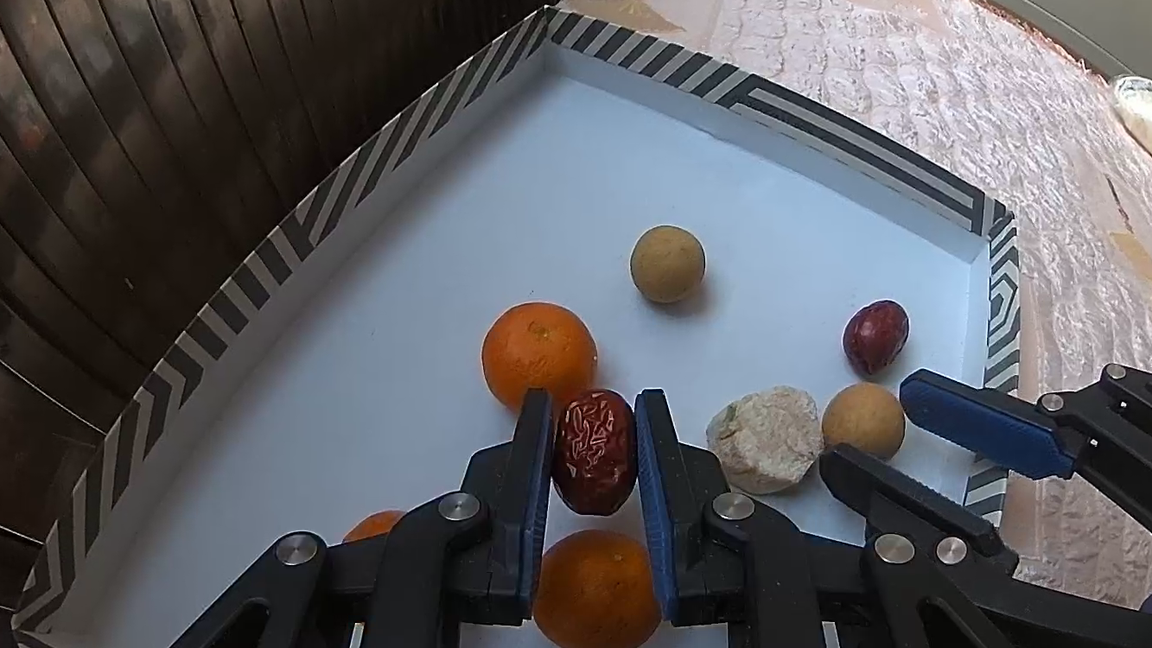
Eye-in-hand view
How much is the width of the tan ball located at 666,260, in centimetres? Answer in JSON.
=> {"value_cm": 2.4}
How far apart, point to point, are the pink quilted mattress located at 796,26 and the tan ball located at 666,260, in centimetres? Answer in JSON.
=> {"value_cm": 24.0}
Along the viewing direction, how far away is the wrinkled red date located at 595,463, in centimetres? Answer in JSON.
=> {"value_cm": 10.6}
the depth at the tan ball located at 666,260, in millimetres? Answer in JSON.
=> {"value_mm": 162}
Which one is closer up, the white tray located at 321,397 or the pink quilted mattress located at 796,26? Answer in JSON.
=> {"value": "white tray"}
